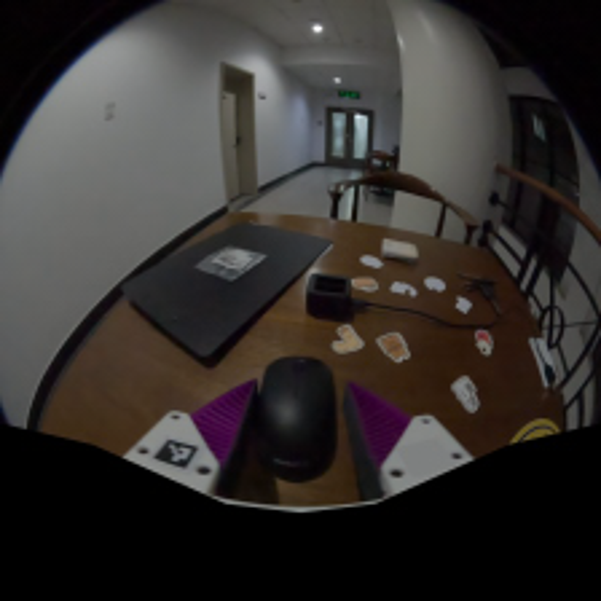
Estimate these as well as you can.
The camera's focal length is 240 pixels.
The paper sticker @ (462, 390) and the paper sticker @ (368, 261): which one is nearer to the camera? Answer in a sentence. For the paper sticker @ (462, 390) versus the paper sticker @ (368, 261), closer to the camera is the paper sticker @ (462, 390).
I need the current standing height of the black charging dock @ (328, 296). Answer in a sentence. In this pose, the height of the black charging dock @ (328, 296) is 32mm.
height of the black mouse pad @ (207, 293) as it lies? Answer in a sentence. In this pose, the height of the black mouse pad @ (207, 293) is 18mm.
